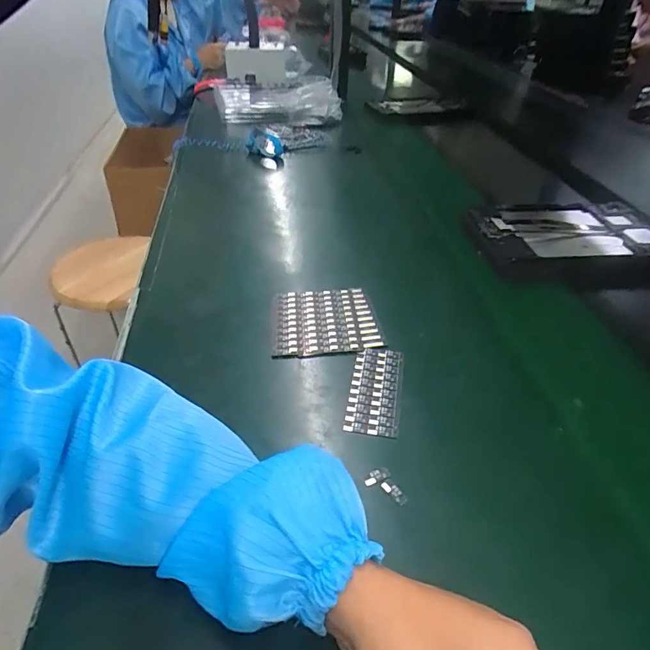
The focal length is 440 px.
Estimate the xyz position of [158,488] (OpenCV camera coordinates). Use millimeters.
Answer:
(-91, 89, 242)

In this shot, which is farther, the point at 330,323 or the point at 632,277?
the point at 632,277

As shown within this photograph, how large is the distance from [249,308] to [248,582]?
313mm

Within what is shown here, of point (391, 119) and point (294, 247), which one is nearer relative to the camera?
point (391, 119)

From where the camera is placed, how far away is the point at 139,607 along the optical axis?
26.0cm

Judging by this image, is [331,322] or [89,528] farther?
[331,322]

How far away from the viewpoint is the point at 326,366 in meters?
0.426

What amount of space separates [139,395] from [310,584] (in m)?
0.165

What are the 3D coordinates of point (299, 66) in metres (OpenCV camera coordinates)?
(-0.085, -0.849, 1.457)

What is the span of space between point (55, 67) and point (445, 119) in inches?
42.53

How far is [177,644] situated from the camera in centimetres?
25.1

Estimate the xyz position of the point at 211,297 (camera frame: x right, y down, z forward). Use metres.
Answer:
(-0.128, -0.031, 0.498)

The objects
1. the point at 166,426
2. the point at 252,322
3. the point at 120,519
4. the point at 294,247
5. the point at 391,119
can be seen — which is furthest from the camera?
the point at 294,247

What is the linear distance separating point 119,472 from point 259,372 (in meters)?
0.186

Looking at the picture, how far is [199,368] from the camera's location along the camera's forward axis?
0.415 meters

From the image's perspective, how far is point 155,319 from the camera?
469 millimetres

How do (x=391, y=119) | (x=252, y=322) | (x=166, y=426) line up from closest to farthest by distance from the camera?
(x=166, y=426) → (x=252, y=322) → (x=391, y=119)

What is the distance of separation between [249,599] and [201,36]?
185.1 cm

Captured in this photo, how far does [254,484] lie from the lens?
22.4 centimetres

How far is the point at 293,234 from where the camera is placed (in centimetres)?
119.0

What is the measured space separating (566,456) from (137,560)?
0.320 m

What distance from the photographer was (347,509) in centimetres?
23.3

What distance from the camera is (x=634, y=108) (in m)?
1.118
